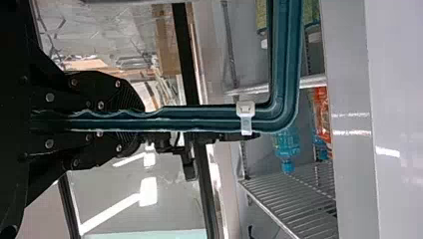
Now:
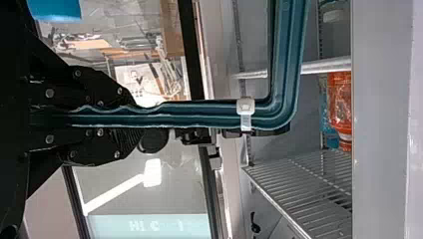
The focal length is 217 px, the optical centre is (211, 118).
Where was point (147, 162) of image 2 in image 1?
[142, 181]
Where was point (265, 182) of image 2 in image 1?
[261, 194]
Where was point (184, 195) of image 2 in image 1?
[181, 212]
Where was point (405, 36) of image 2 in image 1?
[363, 55]
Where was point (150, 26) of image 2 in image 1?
[146, 47]
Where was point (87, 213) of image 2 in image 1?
[83, 233]
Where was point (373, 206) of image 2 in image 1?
[353, 203]
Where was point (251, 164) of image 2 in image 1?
[247, 178]
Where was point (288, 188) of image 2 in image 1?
[283, 200]
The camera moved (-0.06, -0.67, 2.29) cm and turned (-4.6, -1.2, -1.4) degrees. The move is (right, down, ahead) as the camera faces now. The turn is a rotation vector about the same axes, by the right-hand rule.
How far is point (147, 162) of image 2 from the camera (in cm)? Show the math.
Same point in image 1: (142, 181)
Lens distortion: small
With the camera's turn undone = (142, 181) rotated by (4.6, 1.2, 1.4) degrees = (147, 161)
Shift in y = 161 - 162 = -1 px, too small to triangulate
Depth: about 76.3 cm
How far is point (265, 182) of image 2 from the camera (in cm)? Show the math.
Same point in image 1: (261, 194)
Lens distortion: small
With the camera's turn undone = (261, 194) rotated by (4.6, 1.2, 1.4) degrees = (263, 176)
Shift in y = 176 - 182 = -6 px, too small to triangulate
Depth: about 57.5 cm
